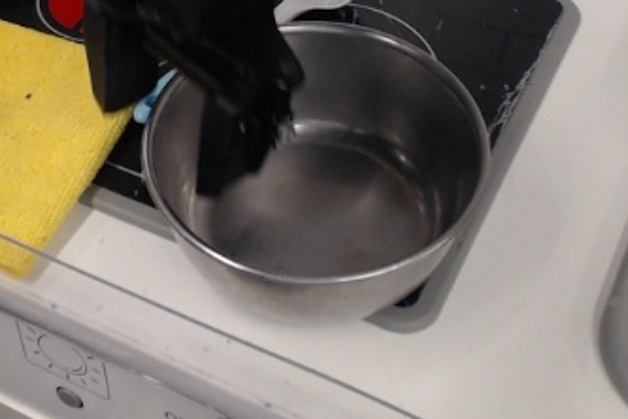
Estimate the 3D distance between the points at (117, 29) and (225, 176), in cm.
6.8
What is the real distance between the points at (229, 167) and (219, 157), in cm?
0.5
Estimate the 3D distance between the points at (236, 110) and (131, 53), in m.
0.075
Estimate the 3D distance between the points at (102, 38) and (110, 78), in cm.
2.2
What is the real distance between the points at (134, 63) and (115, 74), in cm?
0.9
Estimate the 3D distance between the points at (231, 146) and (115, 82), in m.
0.072
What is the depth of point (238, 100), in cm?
37.0
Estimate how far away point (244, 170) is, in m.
0.413
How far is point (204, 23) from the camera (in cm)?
37.4
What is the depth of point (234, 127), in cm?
37.3
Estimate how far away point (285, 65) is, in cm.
36.3
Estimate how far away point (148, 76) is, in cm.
44.4
